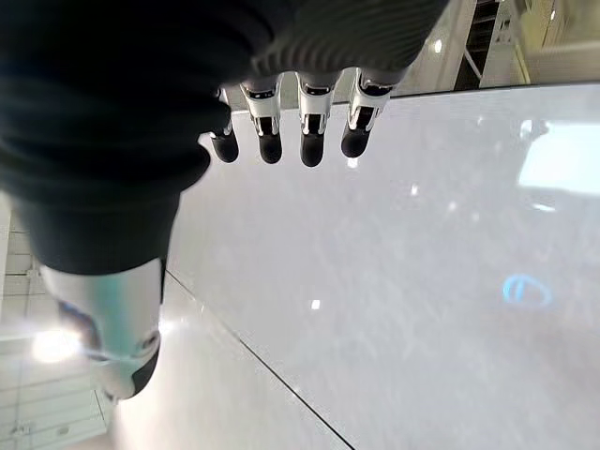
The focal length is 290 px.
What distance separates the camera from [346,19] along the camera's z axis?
0.243 feet

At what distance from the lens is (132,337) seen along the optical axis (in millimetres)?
64

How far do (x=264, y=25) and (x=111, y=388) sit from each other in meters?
0.088

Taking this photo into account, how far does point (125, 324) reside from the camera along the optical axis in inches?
2.41

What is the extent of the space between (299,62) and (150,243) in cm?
7.1

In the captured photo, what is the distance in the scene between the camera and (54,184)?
4.3 cm

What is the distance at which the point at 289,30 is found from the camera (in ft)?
0.238

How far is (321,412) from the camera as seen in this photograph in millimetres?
550

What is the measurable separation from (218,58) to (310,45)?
0.044 metres

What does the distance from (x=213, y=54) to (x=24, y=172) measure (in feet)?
0.110

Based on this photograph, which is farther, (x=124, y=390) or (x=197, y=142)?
(x=124, y=390)

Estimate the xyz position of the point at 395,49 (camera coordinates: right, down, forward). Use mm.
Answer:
(33, -57, 88)

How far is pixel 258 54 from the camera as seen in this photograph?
0.218ft

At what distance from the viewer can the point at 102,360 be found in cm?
6.4

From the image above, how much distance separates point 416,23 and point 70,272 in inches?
3.98

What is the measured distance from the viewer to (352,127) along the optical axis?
185 millimetres

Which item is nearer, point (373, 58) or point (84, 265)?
point (84, 265)

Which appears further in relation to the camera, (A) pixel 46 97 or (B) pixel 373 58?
(B) pixel 373 58

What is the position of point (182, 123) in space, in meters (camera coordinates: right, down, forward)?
(-0.017, -0.019, 0.048)

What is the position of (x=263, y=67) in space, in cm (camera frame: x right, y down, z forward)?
(-0.6, -5.0, 8.7)
